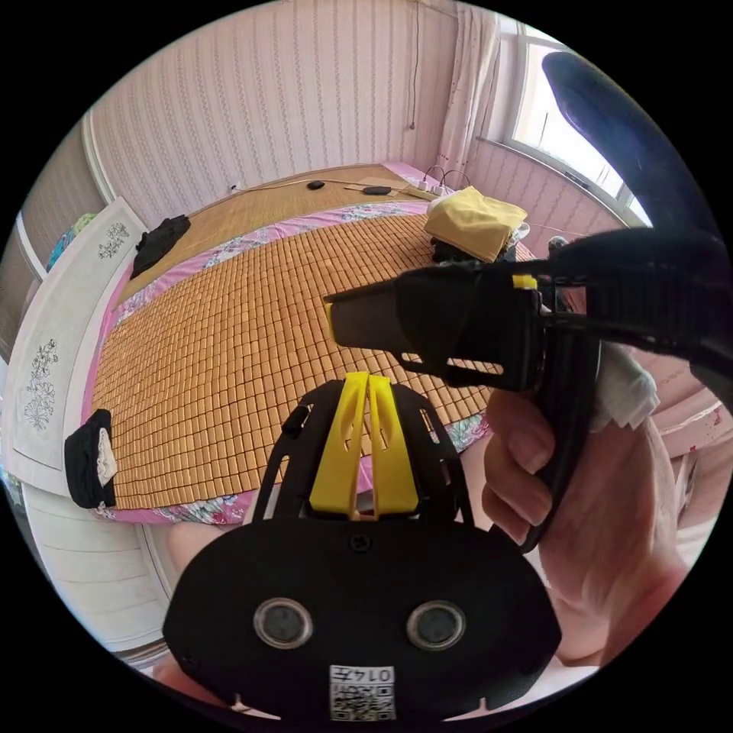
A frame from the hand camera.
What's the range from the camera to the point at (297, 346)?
around 49.8cm
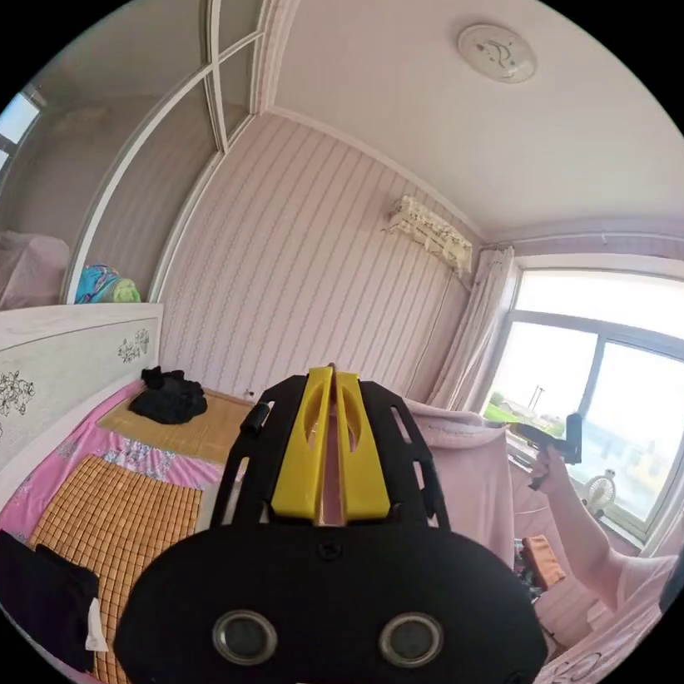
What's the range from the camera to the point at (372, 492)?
around 6.0cm
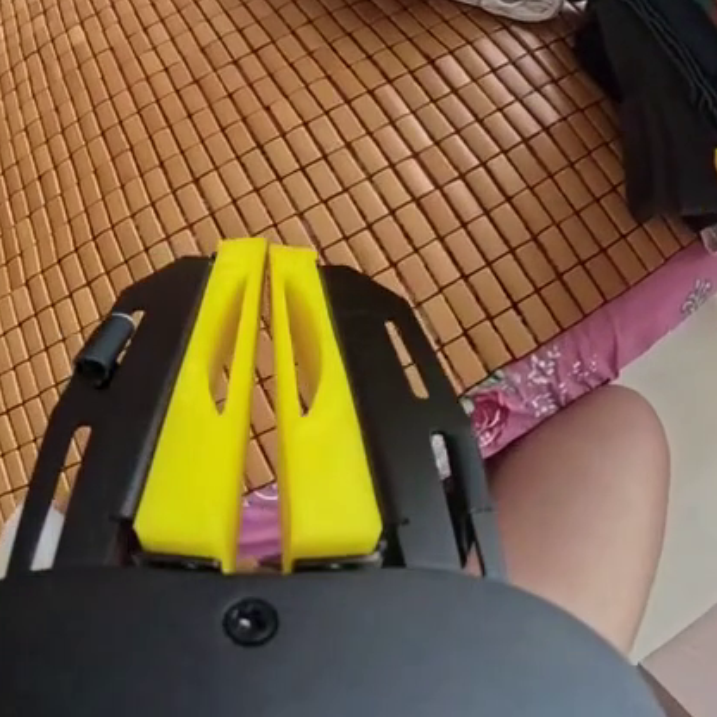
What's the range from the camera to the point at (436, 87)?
around 41.2cm
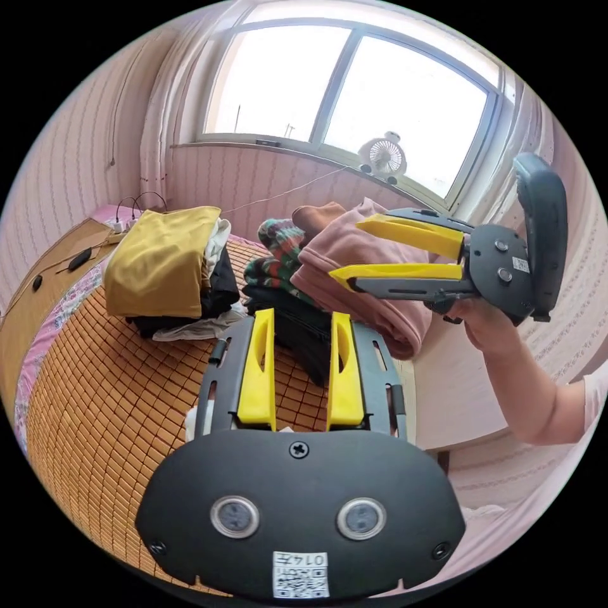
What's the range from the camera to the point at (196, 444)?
around 4.2cm
